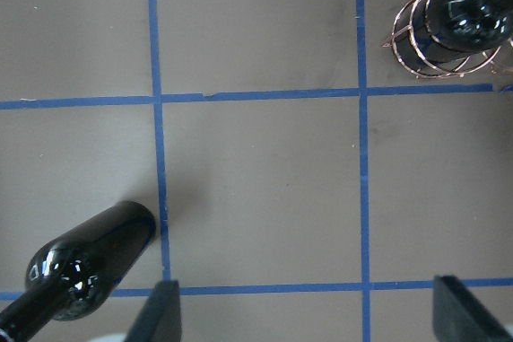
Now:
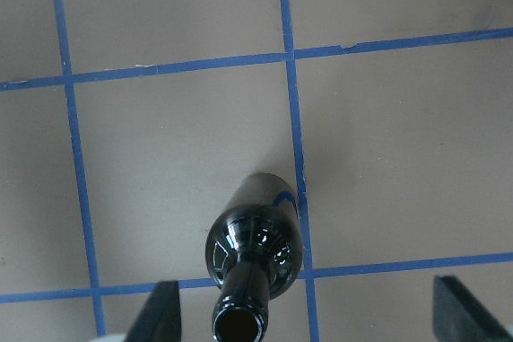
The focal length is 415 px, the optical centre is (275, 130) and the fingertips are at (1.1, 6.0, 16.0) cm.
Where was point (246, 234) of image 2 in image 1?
[60, 262]
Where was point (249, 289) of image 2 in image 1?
[21, 315]
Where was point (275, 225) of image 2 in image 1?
[89, 258]
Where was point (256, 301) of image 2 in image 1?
[19, 326]
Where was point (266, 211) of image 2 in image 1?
[87, 245]
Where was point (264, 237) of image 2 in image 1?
[75, 266]
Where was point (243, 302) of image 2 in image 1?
[4, 326]
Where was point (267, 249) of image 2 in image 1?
[69, 278]
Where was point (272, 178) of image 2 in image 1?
[134, 206]
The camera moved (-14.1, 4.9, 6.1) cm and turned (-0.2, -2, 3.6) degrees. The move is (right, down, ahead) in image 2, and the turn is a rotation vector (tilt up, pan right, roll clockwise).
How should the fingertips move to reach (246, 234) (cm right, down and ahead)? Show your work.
In image 1: (60, 262)
Lens distortion: small
Corrected for the turn = (60, 262) rotated by (0.2, 2, -3.6) degrees = (87, 271)
Disparity in x = 87 - 246 = -159 px
Pixels from centre = 87 - 275 = -188 px
Depth = (focal length * move right - pixels from centre * move ahead) / disparity = (415 * (-14.1) - (-188) * 6.1) / (-159) = (-5851.5 - (-1146.8)) / (-159) = -4704.7 / (-159) = 29.6 cm
Right of the camera = (x - centre x) * depth / focal length = (246 - 275) * 29.6 / 415 = -2.1 cm
Down from the camera = (y - centre y) * depth / focal length = (234 - 130) * 29.6 / 415 = 7.4 cm
From the fingertips = (right, down, depth) - fingertips = (-2.1, 7.4, 29.6) - (1.1, 6.0, 16.0) = (-3.2, 1.4, 13.6) cm
Would closing now pinch that exact spot? no
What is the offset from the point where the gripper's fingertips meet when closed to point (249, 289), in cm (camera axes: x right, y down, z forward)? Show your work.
In image 1: (21, 315)
Lens distortion: small
Corrected for the turn = (21, 315) rotated by (0.2, 2, -3.6) degrees = (53, 324)
Disparity in x = 53 - 249 = -196 px
Pixels from centre = 53 - 275 = -222 px
Depth = (focal length * move right - pixels from centre * move ahead) / disparity = (415 * (-14.1) - (-222) * 6.1) / (-196) = (-5851.5 - (-1354.2)) / (-196) = -4497.3 / (-196) = 22.9 cm
Right of the camera = (x - centre x) * depth / focal length = (249 - 275) * 22.9 / 415 = -1.4 cm
Down from the camera = (y - centre y) * depth / focal length = (289 - 130) * 22.9 / 415 = 8.8 cm
From the fingertips = (right, down, depth) - fingertips = (-1.4, 8.8, 22.9) - (1.1, 6.0, 16.0) = (-2.5, 2.8, 6.9) cm
Would closing now pinch that exact spot? no
